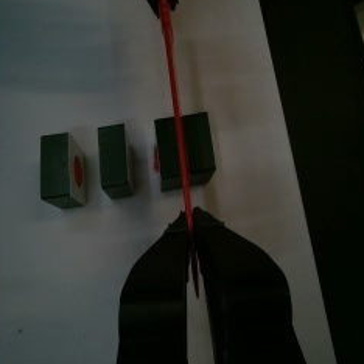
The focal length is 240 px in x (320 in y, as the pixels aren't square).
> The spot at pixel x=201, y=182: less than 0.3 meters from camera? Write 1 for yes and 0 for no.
1
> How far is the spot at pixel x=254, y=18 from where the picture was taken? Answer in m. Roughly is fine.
0.22
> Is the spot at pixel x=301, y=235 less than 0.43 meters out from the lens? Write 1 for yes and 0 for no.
1
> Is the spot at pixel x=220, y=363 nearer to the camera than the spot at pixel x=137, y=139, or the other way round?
spot at pixel x=220, y=363
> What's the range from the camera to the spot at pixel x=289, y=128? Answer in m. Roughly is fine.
0.20
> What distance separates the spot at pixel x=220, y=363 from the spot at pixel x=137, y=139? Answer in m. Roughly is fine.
0.13
